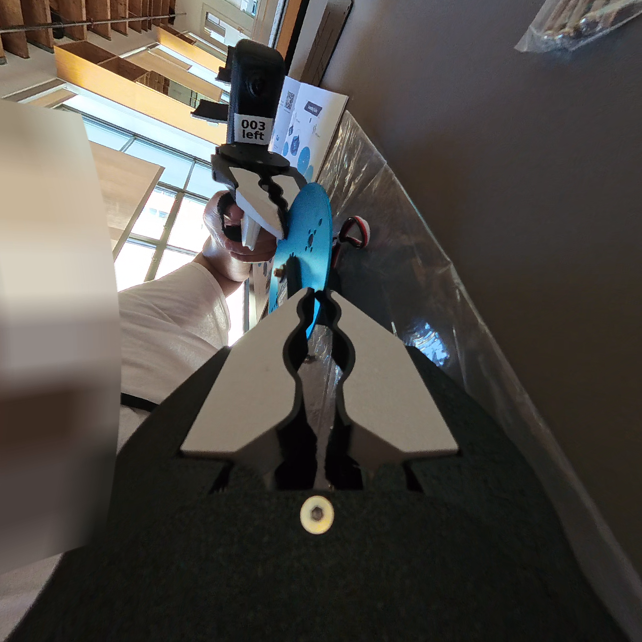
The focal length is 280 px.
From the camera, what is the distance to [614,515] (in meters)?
0.06

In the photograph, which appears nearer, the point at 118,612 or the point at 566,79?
the point at 118,612

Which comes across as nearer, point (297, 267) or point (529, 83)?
point (529, 83)

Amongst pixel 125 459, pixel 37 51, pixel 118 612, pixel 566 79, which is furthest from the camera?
pixel 37 51

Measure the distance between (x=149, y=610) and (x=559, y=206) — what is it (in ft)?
0.42

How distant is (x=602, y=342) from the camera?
0.226 feet

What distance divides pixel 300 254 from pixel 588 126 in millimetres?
138

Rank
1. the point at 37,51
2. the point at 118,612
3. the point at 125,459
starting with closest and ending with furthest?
1. the point at 118,612
2. the point at 125,459
3. the point at 37,51

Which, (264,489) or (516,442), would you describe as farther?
(516,442)

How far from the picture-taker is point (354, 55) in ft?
0.84

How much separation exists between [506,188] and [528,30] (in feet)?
0.18

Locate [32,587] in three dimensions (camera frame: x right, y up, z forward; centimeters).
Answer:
(-23.0, -21.2, 22.3)

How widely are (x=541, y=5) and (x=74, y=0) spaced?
727.5 cm

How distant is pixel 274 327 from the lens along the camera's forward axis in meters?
0.10

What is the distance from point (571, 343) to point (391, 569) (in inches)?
2.84

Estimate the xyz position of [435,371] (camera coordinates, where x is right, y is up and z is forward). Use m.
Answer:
(0.035, -0.015, 0.085)

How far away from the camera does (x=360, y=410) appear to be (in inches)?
2.88

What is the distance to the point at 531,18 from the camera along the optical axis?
0.10 metres

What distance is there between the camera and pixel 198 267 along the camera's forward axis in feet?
1.58

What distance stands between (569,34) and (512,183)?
0.04 m

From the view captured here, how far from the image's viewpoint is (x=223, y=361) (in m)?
0.09

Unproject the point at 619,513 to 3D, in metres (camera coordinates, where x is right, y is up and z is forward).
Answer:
(0.066, -0.042, 0.062)

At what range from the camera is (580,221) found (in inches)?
3.06
